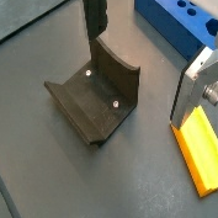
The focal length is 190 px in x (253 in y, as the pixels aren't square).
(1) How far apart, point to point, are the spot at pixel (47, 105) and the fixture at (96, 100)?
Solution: Roughly 9.0 cm.
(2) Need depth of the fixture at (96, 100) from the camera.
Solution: Roughly 34.3 cm from the viewpoint.
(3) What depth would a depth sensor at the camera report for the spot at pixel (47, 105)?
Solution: 35.4 cm from the camera.
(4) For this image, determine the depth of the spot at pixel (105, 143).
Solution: Maybe 31.5 cm.
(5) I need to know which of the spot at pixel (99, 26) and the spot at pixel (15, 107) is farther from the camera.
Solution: The spot at pixel (15, 107) is further away.
